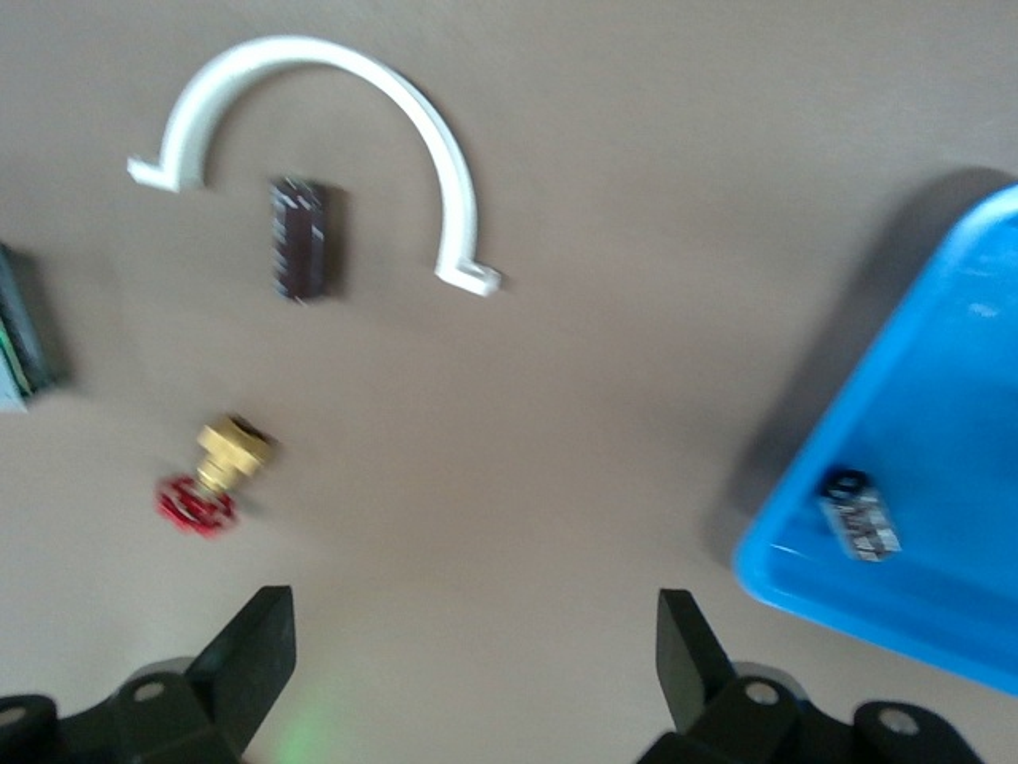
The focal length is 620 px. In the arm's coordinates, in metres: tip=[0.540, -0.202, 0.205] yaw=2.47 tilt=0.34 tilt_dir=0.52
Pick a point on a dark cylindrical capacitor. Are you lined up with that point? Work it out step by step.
Dark cylindrical capacitor: at (298, 199)
Where the gripper would land: (540, 353)
Gap right in the picture ≈ -0.124 m
Gap up in the picture ≈ 0.090 m
Picture right, in the arm's axes = (cos(yaw), sin(yaw)) = (cos(2.47), sin(2.47)) = (-0.783, 0.622)
Picture up, in the arm's axes = (-sin(yaw), cos(yaw)) = (-0.622, -0.783)
Move = gap right × picture right + gap up × picture up = -0.124 × (-0.783, 0.622) + 0.090 × (-0.622, -0.783) = (0.041, -0.148) m
Goal = tip + move = (0.540, -0.202) + (0.041, -0.148) = (0.581, -0.350) m
Length of the move = √(0.041² + (-0.148)²) = 0.154 m
Lined up (within 0.02 m)? 0.154 ≥ 0.02, so no
